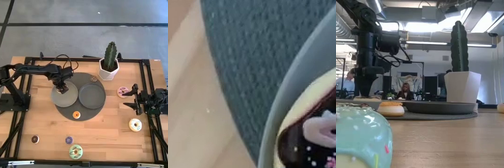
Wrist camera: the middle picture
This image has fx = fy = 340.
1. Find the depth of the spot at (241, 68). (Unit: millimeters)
143 millimetres
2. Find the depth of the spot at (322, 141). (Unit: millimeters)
101 millimetres
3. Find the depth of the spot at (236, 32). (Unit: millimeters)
141 millimetres
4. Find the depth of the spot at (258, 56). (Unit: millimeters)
140 millimetres
